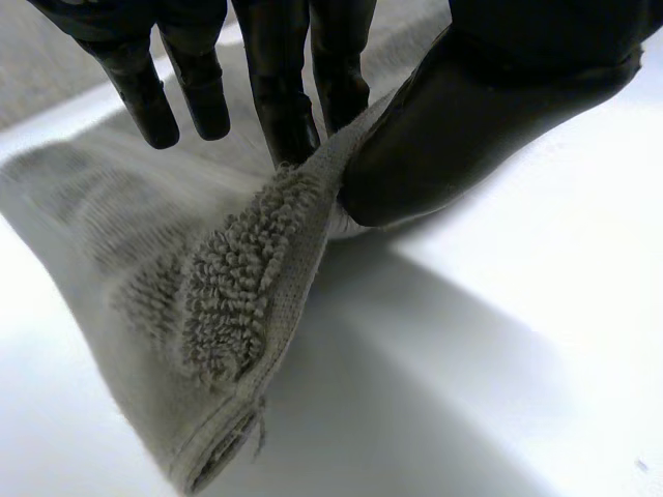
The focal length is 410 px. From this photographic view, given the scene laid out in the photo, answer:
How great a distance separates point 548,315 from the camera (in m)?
0.236

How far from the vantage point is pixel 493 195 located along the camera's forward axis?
0.302 metres

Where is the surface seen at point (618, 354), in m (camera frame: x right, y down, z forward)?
(0.154, 0.055, 0.216)

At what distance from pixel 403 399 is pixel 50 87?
0.669 m

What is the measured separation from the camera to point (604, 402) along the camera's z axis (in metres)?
0.202

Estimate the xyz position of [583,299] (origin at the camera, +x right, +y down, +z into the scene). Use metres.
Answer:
(0.149, 0.028, 0.240)

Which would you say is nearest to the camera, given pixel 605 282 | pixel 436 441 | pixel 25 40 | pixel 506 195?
pixel 436 441

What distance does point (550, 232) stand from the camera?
0.901ft

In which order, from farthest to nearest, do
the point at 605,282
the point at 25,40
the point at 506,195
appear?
1. the point at 25,40
2. the point at 506,195
3. the point at 605,282

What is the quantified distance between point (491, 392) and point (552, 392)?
0.031 m

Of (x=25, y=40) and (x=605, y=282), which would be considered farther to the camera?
(x=25, y=40)

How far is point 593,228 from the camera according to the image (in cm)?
27.1

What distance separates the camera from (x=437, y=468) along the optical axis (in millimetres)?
193

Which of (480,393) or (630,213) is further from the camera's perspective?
(630,213)

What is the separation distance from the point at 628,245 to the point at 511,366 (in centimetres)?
12.0

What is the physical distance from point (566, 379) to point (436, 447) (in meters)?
0.079

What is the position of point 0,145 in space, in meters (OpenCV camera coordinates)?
(-0.435, -0.140, 0.528)

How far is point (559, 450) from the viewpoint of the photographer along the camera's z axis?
191mm

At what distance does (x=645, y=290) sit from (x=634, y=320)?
0.024m

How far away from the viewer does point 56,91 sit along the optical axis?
59.8cm

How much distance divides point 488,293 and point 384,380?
8.6 centimetres

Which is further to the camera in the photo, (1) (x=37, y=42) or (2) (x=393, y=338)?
(1) (x=37, y=42)

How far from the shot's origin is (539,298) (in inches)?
9.61
